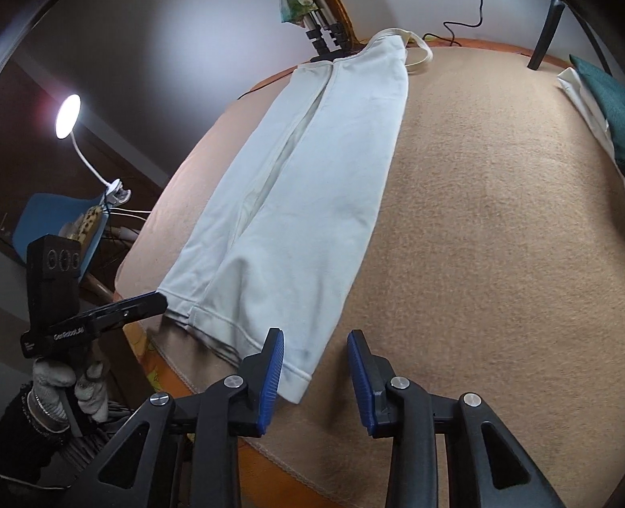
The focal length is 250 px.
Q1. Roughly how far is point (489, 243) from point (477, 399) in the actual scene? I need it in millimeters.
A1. 91 millimeters

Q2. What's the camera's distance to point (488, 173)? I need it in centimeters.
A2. 13.4 centimeters

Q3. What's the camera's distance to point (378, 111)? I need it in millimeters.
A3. 206 millimeters

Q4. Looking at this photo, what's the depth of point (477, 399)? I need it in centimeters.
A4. 5.9 centimeters

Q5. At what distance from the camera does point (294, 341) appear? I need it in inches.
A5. 5.1 inches

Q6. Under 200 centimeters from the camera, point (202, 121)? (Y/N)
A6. Y

